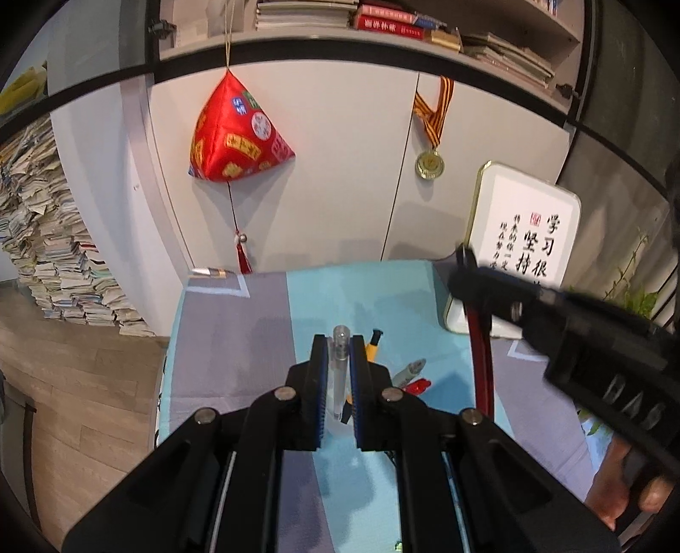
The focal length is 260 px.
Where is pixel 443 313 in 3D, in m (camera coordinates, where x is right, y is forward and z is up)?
(0.154, 0.371, -0.054)

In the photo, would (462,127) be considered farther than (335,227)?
No

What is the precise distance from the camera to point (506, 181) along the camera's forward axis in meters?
0.264

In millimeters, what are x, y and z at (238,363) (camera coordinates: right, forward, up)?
(-128, 294, -106)

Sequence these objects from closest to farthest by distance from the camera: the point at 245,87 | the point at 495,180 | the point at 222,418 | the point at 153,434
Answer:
the point at 222,418
the point at 495,180
the point at 245,87
the point at 153,434

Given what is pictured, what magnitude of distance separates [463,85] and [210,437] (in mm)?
612

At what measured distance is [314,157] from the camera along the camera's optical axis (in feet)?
1.561

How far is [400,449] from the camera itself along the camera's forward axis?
0.058 metres

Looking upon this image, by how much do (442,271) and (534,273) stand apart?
167mm

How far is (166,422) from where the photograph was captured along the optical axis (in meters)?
0.221

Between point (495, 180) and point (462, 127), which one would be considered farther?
point (462, 127)

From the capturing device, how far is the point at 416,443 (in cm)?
5.7

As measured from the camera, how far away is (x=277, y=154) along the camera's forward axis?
0.408m

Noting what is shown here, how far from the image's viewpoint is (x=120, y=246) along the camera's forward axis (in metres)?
0.458

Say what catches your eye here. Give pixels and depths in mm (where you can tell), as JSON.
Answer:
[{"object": "grey marker", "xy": [409, 369], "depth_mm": 175}, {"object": "yellow-and-black pen", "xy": [374, 342], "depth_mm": 214}, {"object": "knife", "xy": [480, 361], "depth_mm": 107}, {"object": "red pyramid ornament", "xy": [236, 141], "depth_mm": 310}, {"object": "medal", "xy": [430, 163], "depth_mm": 497}, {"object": "clear pen", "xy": [338, 374]}]

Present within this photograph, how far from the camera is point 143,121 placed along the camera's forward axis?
1.075 ft

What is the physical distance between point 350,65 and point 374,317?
42.9 centimetres

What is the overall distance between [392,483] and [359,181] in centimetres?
53.3
